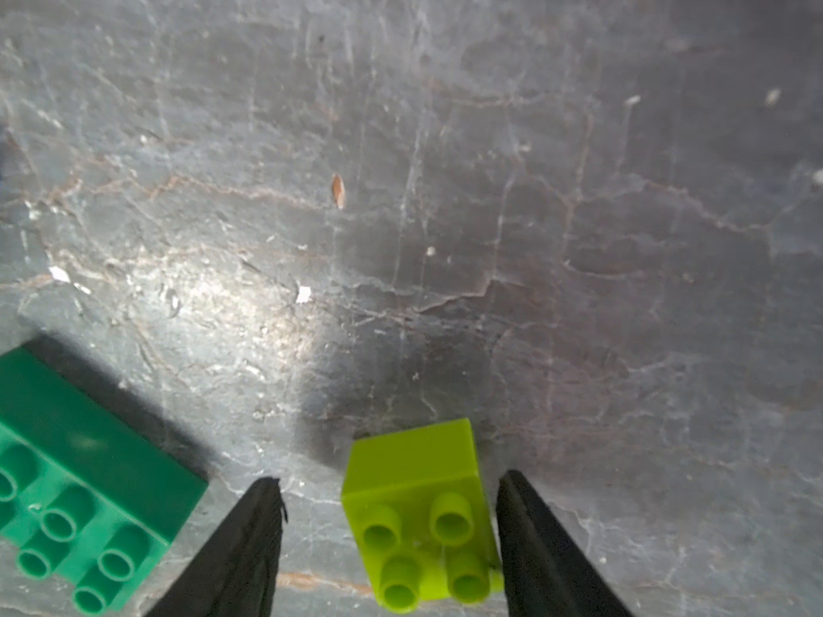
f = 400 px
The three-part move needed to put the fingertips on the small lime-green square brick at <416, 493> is 0.6 cm to the right, 1.3 cm up and 0.5 cm back.
